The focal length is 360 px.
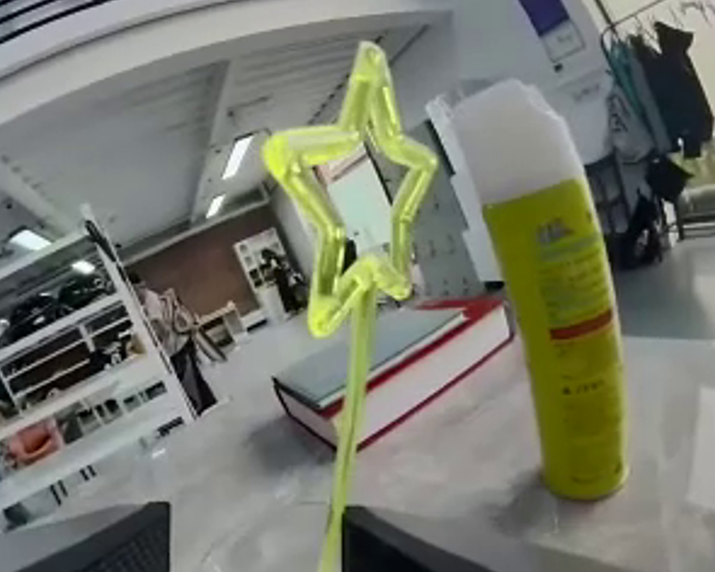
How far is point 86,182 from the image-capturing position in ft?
10.321

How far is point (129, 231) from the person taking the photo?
4.578 metres

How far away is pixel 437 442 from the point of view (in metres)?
0.318

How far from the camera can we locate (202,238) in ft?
17.671

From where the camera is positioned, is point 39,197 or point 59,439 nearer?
point 39,197

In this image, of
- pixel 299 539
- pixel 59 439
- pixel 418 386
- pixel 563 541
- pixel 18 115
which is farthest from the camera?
pixel 59 439

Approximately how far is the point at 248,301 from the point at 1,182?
13.380 ft

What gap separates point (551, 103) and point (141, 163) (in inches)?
155.48

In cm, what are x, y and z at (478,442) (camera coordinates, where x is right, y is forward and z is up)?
(10.7, 29.8, -12.8)

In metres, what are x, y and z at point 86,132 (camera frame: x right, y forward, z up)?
(-2.172, 2.435, 1.385)

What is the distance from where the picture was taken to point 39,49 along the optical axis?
4.657 feet

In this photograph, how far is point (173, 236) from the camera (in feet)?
17.014

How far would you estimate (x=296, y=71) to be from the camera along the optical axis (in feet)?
11.637

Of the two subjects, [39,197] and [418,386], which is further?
[39,197]

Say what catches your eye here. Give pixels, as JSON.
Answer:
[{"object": "star stick", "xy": [357, 384]}]

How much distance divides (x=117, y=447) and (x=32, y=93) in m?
2.222

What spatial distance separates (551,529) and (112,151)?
399.1 centimetres

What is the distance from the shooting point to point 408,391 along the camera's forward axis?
378 mm
